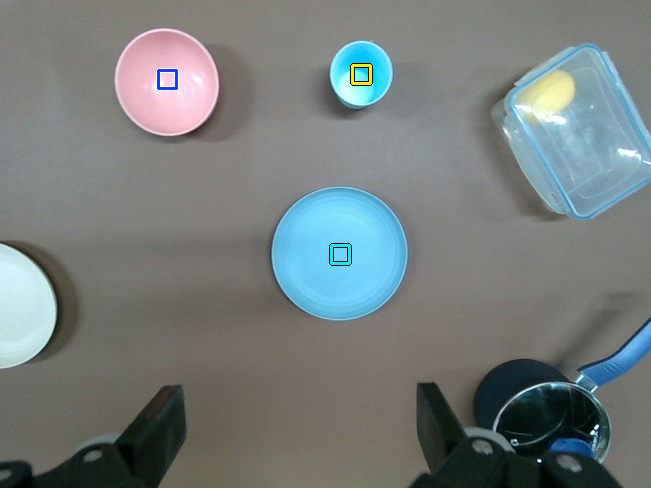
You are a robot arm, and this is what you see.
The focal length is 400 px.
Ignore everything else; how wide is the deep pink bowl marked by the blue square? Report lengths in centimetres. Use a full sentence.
The breadth of the deep pink bowl marked by the blue square is about 13.5 cm.
